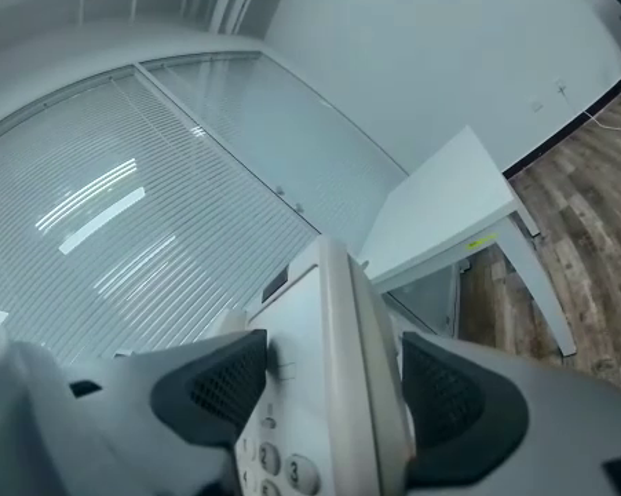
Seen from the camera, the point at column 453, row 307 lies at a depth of 110.4 centimetres.
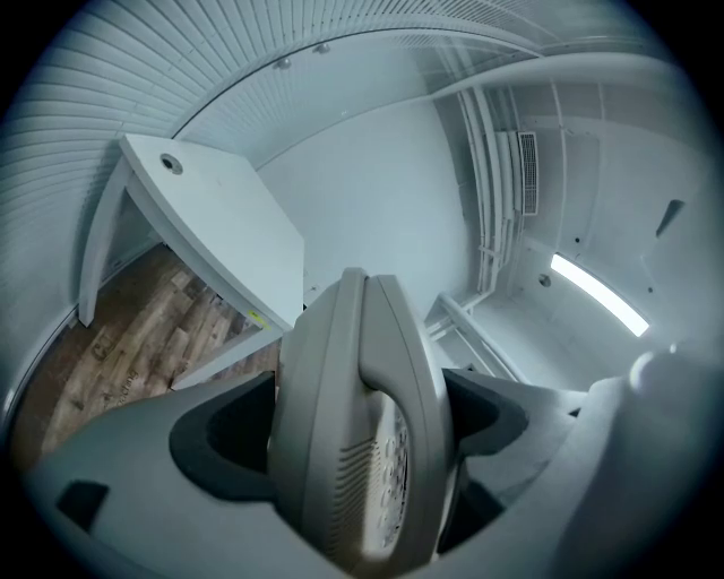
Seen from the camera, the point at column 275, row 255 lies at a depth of 55.3 centimetres.
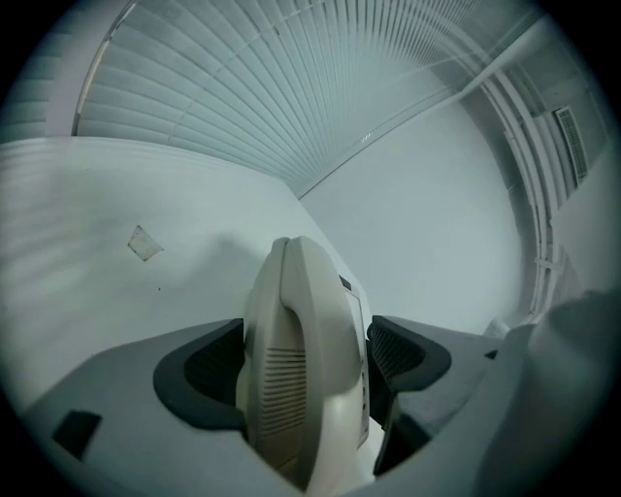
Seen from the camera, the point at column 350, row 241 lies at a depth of 116.5 centimetres.
